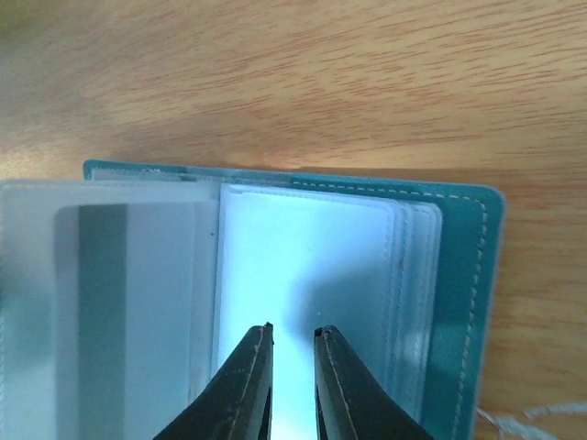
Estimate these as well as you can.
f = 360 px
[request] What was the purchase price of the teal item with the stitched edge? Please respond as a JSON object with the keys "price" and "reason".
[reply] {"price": null, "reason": "The price cannot be determined from the photo."}
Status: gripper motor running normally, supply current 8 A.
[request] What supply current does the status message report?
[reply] 8 A
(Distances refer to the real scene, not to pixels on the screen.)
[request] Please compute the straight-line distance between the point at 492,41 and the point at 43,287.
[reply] ~4.5 inches
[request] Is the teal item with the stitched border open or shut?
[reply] It is open.
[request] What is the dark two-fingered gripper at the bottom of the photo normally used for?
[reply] It is normally used for grasping and holding objects.
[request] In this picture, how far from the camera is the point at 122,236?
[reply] I'd say 3.5 inches.
